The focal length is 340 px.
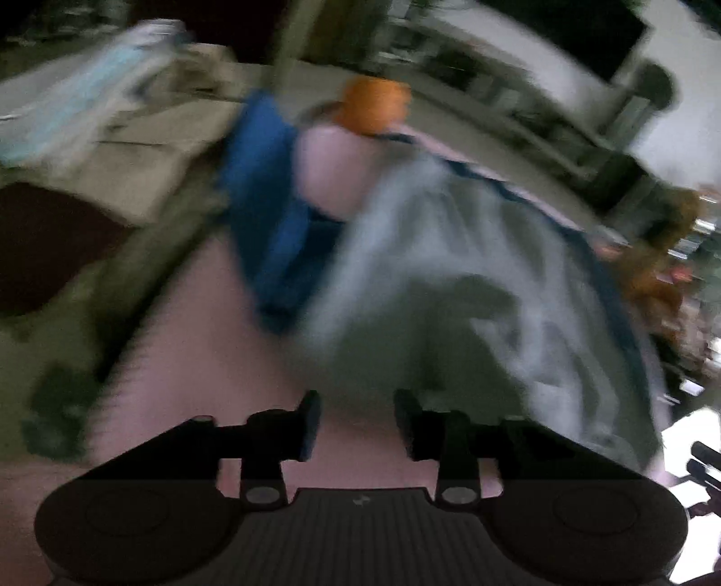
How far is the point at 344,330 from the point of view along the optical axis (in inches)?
10.27

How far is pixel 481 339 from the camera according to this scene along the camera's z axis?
253 millimetres

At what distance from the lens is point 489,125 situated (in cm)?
188.7

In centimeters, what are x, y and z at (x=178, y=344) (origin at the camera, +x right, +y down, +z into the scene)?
(-13.4, 1.8, 21.4)

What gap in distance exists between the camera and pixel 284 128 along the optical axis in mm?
376

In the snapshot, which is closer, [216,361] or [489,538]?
[489,538]

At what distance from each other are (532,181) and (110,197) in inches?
81.48

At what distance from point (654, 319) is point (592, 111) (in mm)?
2136

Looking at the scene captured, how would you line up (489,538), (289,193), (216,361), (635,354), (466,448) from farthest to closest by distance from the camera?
(635,354), (289,193), (216,361), (466,448), (489,538)

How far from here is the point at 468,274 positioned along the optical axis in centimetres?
35.3

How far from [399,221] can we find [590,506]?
33.8 centimetres

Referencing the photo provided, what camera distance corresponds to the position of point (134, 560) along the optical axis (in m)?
0.035

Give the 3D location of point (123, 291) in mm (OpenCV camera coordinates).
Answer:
(-191, -22, 215)

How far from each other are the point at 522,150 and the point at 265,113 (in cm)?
222.9

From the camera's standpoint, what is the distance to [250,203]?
0.294m

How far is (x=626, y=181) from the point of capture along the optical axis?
1655 millimetres

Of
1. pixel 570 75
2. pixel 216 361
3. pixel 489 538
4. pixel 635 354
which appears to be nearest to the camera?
pixel 489 538

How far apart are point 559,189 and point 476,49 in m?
1.067

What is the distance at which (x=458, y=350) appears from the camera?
25.9 centimetres

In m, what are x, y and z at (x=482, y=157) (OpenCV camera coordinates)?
(0.646, -0.888, 1.615)

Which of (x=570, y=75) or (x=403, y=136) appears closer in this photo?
(x=403, y=136)

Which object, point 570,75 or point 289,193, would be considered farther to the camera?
point 570,75

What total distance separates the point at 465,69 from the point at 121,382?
2.361 m
